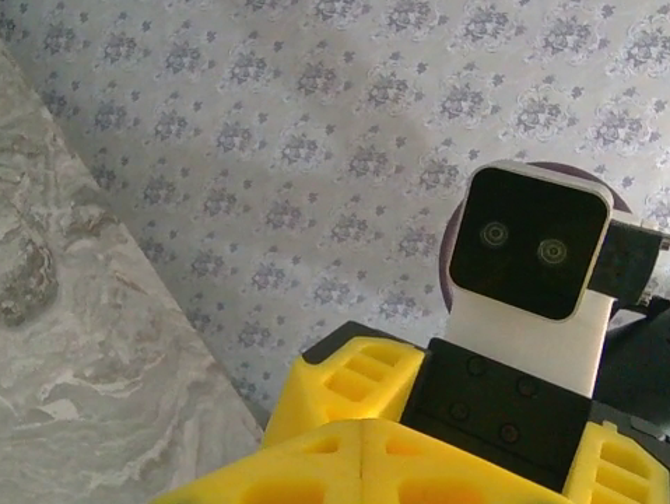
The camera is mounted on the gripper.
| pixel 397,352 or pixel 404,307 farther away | Pixel 404,307. |
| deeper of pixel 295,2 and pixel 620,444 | Pixel 295,2. |
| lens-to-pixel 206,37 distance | 674 millimeters. |
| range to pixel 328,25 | 638 millimeters. |
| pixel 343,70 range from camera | 647 millimeters. |
